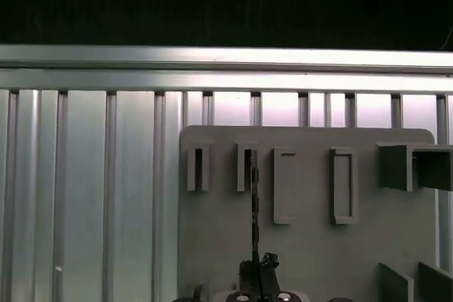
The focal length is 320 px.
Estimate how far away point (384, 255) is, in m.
0.253
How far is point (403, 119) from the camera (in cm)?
26.4
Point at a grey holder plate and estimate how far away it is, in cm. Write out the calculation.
Location: (352, 237)
Opposite edges: (180, 224), (436, 228)
Size in the image = sqrt((436 - 180)**2 + (228 - 224)**2) = 256 px
Real size ~ 20.8 cm
Distance from the camera = focal length * real size / size in the image = 320 * 20.8 / 256 = 26.0 cm
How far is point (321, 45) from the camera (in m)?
1.054
